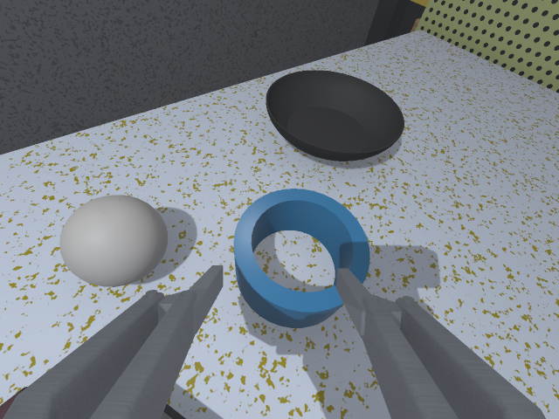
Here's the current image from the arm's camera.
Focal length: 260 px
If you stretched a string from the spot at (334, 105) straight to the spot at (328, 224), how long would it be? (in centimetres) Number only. 22
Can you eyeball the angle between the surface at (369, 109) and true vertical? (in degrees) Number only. 44
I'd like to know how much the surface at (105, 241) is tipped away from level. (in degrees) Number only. 34
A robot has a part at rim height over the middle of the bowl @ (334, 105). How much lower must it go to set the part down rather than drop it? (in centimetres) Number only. 4
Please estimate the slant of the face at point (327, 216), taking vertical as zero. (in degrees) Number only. 0
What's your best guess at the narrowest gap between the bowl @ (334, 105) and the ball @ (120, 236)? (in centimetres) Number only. 15
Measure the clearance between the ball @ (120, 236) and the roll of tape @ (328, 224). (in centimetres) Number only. 5
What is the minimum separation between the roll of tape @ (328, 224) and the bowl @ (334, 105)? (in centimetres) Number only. 6
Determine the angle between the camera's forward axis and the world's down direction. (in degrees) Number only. 36
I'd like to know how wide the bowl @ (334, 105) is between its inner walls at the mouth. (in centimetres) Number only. 16
